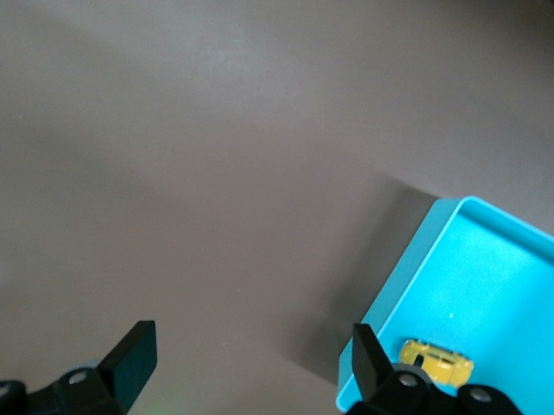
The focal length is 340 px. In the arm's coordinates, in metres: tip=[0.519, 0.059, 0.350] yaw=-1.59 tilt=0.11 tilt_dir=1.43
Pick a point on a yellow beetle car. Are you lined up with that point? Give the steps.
Yellow beetle car: pixel (445, 367)
Where the gripper would land: (295, 224)
Gap right in the image ≈ 0.218 m
Gap up in the image ≈ -0.203 m
Image right, in the arm's axes = (cos(yaw), sin(yaw)) = (cos(-1.59), sin(-1.59)) = (-0.019, -1.000)
Image up, in the arm's axes = (-sin(yaw), cos(yaw)) = (1.000, -0.019)
Move = gap right · image right + gap up · image up = 0.218 · (-0.019, -1.000) + (-0.203) · (1.000, -0.019) = (-0.207, -0.214) m
Target = tip + move = (0.519, 0.059) + (-0.207, -0.214) = (0.312, -0.155) m
Length of the move = √((-0.207)² + (-0.214)²) = 0.298 m
Lined up (within 0.02 m)? 0.298 ≥ 0.02, so no
